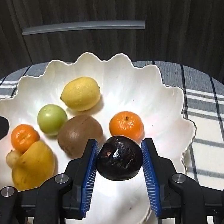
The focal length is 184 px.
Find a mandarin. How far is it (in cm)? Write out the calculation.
Position in the image: (126, 125)
Edges: (110, 120), (144, 130)
Size in the image = √((144 − 110)² + (130 − 120)²) = 35 px
Actual size ≈ 4.8 cm
Distance = focal length × actual size ÷ size in the image = 184 × 4.8 ÷ 35 = 25.2 cm
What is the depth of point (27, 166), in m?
0.19
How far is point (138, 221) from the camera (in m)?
0.14
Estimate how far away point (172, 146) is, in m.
0.21
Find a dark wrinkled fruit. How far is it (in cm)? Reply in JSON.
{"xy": [120, 158], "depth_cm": 10.4}
